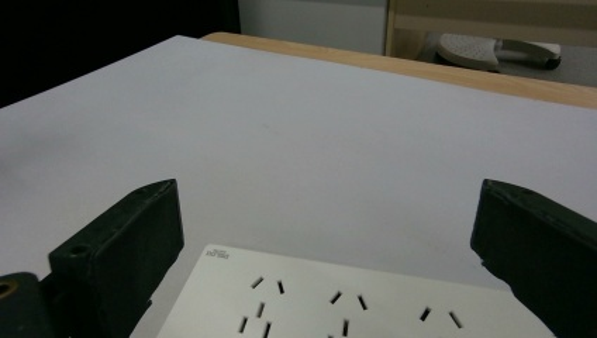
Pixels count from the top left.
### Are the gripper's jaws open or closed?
Wide open

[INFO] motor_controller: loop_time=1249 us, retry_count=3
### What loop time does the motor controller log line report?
The log line reports a loop time of 1249 us.

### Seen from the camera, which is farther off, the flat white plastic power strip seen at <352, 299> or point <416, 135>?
Point <416, 135> lies farther out.

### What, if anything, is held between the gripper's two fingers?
Nothing

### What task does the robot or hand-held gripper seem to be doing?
It seems to be positioning itself over a white panel with socket slots, though the exact task isn't clear.

